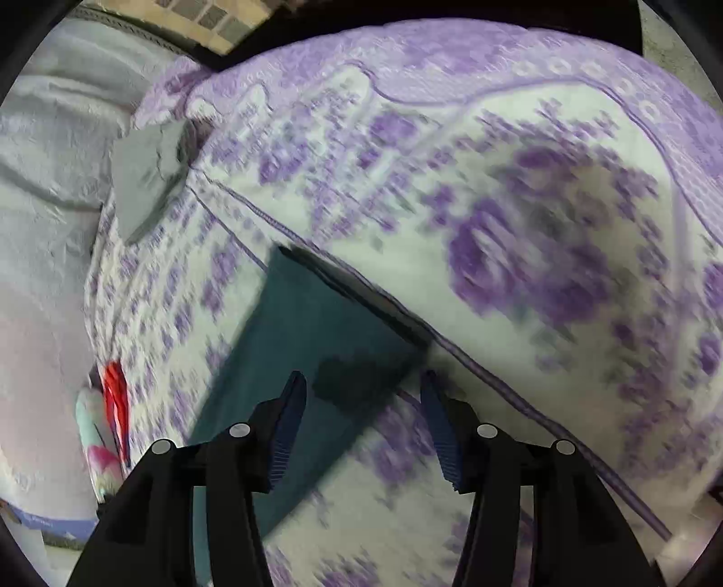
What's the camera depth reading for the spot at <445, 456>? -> Depth: 7.6cm.
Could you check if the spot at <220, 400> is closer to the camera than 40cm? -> yep
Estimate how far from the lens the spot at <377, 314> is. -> Roughly 12.3cm from the viewpoint.
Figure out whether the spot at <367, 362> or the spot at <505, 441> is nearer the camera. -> Pretty sure it's the spot at <505, 441>.
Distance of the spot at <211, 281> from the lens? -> Approximately 22.7cm.
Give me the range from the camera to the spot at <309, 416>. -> Maybe 13.4cm.
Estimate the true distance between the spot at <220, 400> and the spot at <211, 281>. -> My estimate is 10.8cm.
